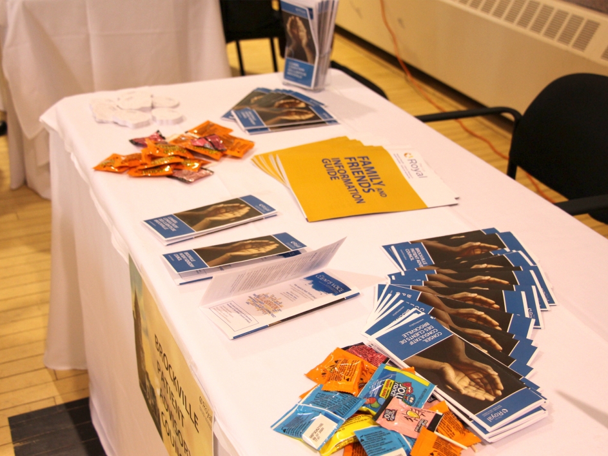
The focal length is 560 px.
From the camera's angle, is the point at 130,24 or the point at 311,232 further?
the point at 130,24

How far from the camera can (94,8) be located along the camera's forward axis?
2.15 metres

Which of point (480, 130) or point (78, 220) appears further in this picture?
point (480, 130)

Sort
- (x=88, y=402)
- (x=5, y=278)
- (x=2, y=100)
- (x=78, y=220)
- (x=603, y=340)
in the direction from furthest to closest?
(x=2, y=100) > (x=5, y=278) > (x=88, y=402) > (x=78, y=220) > (x=603, y=340)

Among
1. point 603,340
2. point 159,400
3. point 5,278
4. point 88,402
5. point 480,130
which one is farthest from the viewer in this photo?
point 480,130

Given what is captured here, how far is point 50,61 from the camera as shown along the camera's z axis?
2.19 m

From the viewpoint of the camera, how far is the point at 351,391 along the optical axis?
680 millimetres

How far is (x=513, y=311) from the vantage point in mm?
842

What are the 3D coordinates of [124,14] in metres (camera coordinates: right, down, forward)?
(-0.71, -0.84, 2.22)

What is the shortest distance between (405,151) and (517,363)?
665 millimetres

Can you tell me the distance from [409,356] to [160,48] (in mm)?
2019

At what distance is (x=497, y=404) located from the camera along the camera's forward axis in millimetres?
669

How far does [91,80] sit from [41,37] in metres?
0.25

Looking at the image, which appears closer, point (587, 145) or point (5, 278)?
point (587, 145)

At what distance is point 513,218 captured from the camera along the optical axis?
110 cm

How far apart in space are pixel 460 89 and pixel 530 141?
2.15 meters

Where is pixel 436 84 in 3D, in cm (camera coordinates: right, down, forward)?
(98, -106, 413)

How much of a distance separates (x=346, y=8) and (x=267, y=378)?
4.58m

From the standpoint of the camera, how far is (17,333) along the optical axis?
187 centimetres

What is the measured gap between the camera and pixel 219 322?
79 cm

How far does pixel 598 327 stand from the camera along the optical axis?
2.75ft

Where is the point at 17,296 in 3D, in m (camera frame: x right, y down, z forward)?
(-1.03, 0.25, 2.02)

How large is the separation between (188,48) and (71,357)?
1.42 meters
